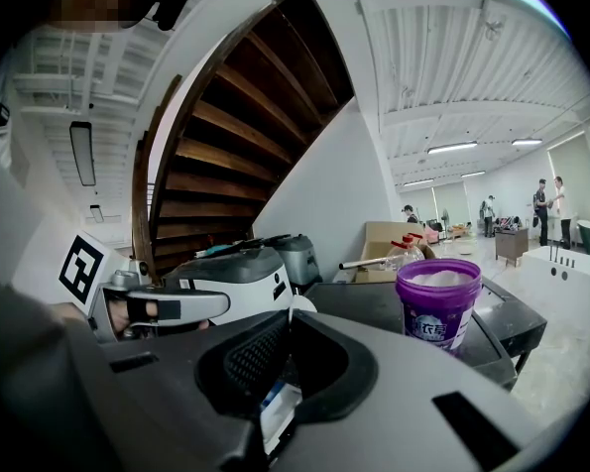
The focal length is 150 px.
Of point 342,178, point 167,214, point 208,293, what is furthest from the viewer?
point 342,178

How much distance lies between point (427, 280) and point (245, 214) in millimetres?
1848

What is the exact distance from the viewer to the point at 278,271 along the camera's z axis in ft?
2.571

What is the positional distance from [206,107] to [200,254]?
3.193 ft

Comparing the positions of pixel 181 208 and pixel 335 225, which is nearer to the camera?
pixel 181 208

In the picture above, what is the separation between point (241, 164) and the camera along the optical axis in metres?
1.256

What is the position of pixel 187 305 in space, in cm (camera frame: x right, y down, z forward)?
(-10.5, 6.9, 12.1)

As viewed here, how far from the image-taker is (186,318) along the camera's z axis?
4.60 inches

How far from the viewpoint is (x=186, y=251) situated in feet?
5.013

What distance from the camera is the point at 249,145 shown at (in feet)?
3.703

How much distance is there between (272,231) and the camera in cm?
194.1

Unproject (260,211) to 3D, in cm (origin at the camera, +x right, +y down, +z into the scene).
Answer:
(-46.1, -32.5, 195.1)

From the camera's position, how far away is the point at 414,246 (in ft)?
2.494

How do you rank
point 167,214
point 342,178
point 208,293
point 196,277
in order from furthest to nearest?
point 342,178, point 167,214, point 196,277, point 208,293

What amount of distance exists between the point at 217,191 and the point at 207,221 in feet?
1.614

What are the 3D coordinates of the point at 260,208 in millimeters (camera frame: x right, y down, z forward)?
(-457, -361, 1930)

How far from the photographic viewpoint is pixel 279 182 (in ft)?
5.748

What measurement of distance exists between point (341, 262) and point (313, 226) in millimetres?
507

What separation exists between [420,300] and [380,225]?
4.389ft

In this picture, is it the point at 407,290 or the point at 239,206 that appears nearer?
the point at 407,290

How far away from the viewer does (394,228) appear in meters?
1.281

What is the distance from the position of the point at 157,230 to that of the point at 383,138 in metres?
3.588

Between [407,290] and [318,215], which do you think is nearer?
[407,290]
